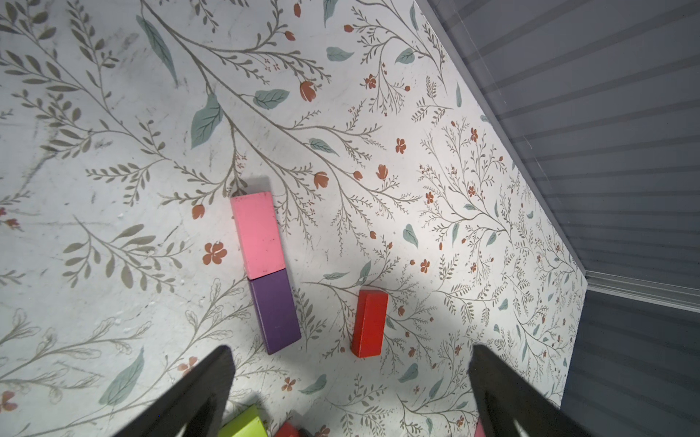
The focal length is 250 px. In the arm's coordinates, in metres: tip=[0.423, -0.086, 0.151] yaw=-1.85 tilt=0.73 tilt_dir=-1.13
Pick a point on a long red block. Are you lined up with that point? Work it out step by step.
Long red block: pixel (369, 323)
Spot straight below the gripper: (267, 286)
Offset right in the image ≈ 0.099 m
Offset up in the image ≈ -0.050 m
Image right, in the arm's axes = (cos(yaw), sin(yaw)) = (cos(-1.85), sin(-1.85)) = (-0.276, -0.961)
Image up, in the arm's axes = (-sin(yaw), cos(yaw)) = (0.961, -0.276)
Move = offset right * image right + offset up * image up = 0.099 * (-0.276, -0.961) + (-0.050) * (0.961, -0.276) = (-0.075, -0.081) m
Target = tip + move = (0.423, -0.086) + (-0.075, -0.081) = (0.348, -0.167) m
Length of the move = sqrt((-0.075)^2 + (-0.081)^2) = 0.110 m
Lined up (within 0.02 m)? 0.110 >= 0.02, so no
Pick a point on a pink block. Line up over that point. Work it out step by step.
Pink block: pixel (257, 233)
Spot straight below the gripper: (267, 286)
Offset right in the image ≈ -0.008 m
Offset up in the image ≈ 0.038 m
Image right, in the arm's axes = (cos(yaw), sin(yaw)) = (cos(-1.85), sin(-1.85)) = (-0.276, -0.961)
Image up, in the arm's axes = (-sin(yaw), cos(yaw)) = (0.961, -0.276)
Move = offset right * image right + offset up * image up = -0.008 * (-0.276, -0.961) + 0.038 * (0.961, -0.276) = (0.039, -0.003) m
Target = tip + move = (0.423, -0.086) + (0.039, -0.003) = (0.462, -0.089) m
Length of the move = sqrt(0.039^2 + (-0.003)^2) = 0.039 m
Already lined up (within 0.02 m)? 0.039 >= 0.02, so no
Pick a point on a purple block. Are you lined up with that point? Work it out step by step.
Purple block: pixel (274, 310)
Spot straight below the gripper: (267, 286)
Offset right in the image ≈ 0.004 m
Offset up in the image ≈ -0.019 m
Image right, in the arm's axes = (cos(yaw), sin(yaw)) = (cos(-1.85), sin(-1.85)) = (-0.276, -0.961)
Image up, in the arm's axes = (-sin(yaw), cos(yaw)) = (0.961, -0.276)
Move = offset right * image right + offset up * image up = 0.004 * (-0.276, -0.961) + (-0.019) * (0.961, -0.276) = (-0.019, 0.001) m
Target = tip + move = (0.423, -0.086) + (-0.019, 0.001) = (0.404, -0.085) m
Length of the move = sqrt((-0.019)^2 + 0.001^2) = 0.019 m
Lined up (within 0.02 m)? 0.019 < 0.02, so yes
